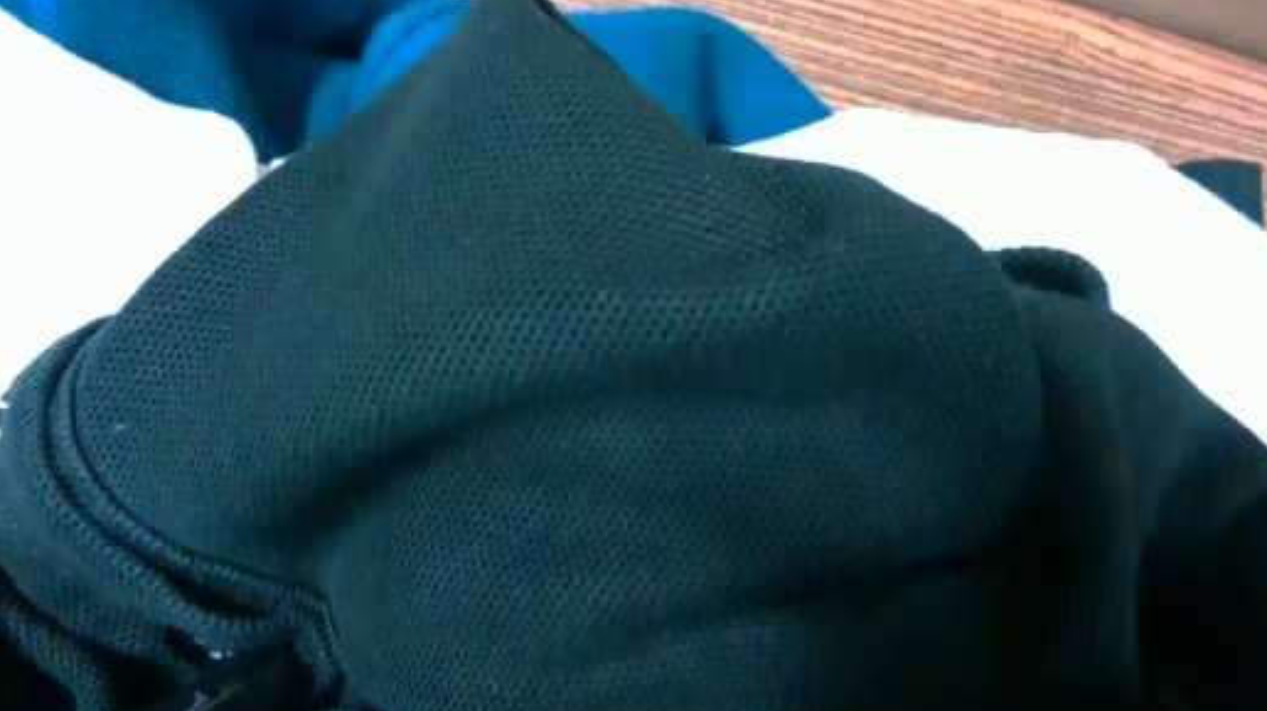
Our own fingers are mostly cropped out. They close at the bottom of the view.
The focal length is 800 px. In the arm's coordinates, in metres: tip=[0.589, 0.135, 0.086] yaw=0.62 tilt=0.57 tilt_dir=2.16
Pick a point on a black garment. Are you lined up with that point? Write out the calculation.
Black garment: pixel (736, 520)
Going straight down, the gripper lands at: (699, 683)
Offset right in the image ~ 0.002 m
Offset up in the image ~ 0.020 m
Image right, in the arm's axes = (cos(yaw), sin(yaw)) = (cos(0.62), sin(0.62)) = (0.814, 0.581)
Image up, in the arm's axes = (-sin(yaw), cos(yaw)) = (-0.581, 0.814)
Move = offset right * image right + offset up * image up = 0.002 * (0.814, 0.581) + 0.020 * (-0.581, 0.814) = (-0.010, 0.017) m
Goal = tip + move = (0.589, 0.135) + (-0.010, 0.017) = (0.579, 0.152) m
Length of the move = sqrt((-0.010)**2 + 0.017**2) = 0.01972 m
Lined up (within 0.02 m)? 0.01972 < 0.02, so yes
